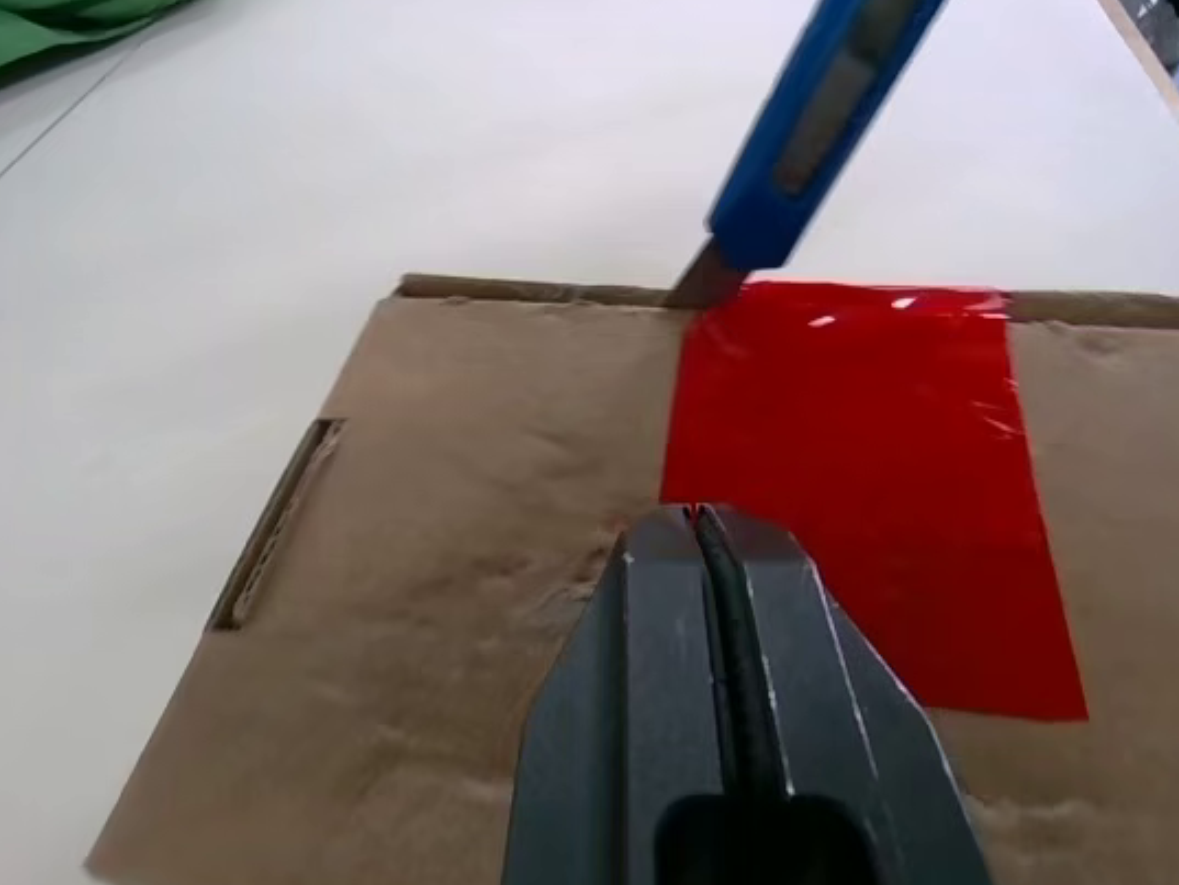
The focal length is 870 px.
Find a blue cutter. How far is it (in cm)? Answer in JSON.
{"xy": [831, 106], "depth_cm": 11.3}
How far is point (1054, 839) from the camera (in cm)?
8.7
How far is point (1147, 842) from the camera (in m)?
0.087
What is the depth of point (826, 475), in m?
0.116
